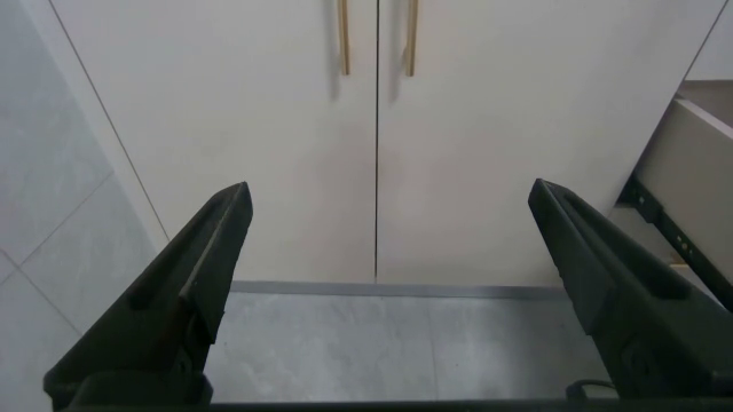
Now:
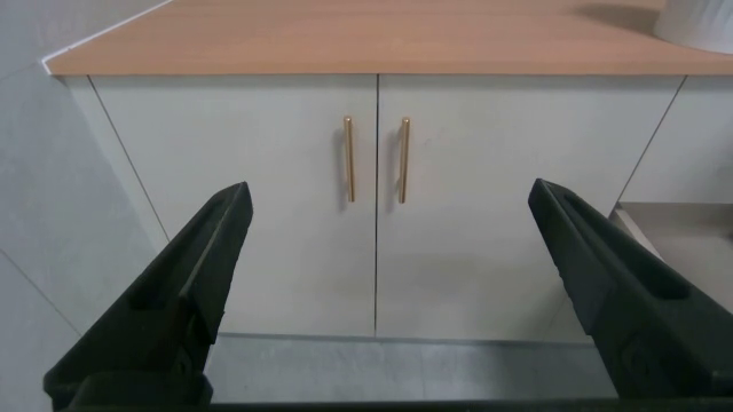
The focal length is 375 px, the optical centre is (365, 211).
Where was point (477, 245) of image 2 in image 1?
[500, 150]
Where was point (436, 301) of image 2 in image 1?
[448, 233]
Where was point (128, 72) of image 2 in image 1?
out of view
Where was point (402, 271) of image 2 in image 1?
[408, 190]
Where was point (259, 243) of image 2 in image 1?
[234, 147]
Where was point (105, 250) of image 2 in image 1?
[35, 136]
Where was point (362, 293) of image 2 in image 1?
[360, 222]
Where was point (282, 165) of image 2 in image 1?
[258, 24]
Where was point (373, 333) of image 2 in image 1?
[374, 280]
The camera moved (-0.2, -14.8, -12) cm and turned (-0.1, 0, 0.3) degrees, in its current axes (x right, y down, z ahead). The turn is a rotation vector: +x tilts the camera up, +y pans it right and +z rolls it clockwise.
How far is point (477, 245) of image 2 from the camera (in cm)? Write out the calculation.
Same point in image 1: (500, 150)
Lens distortion: small
With the camera's turn undone = (500, 150) rotated by (0.1, 0, -0.3) degrees = (500, 149)
Disparity in y = 149 − 245 = -96 px
Pixels from centre = 149 − 211 = -62 px
Depth = (focal length × move down − pixels from centre × move ahead) / disparity = (375 × (-14.8) − (-62) × (-12)) / (-96) = (-5550 − 744) / (-96) = -6294 / (-96) = 65.6 cm
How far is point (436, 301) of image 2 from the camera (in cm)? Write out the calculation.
Same point in image 1: (448, 233)
Lens distortion: small
With the camera's turn undone = (448, 233) rotated by (0.1, 0, -0.3) degrees = (448, 232)
Disparity in y = 232 − 301 = -69 px
Pixels from centre = 232 − 211 = 21 px
Depth = (focal length × move down − pixels from centre × move ahead) / disparity = (375 × (-14.8) − 21 × (-12)) / (-69) = (-5550 − (-252)) / (-69) = -5298 / (-69) = 76.8 cm
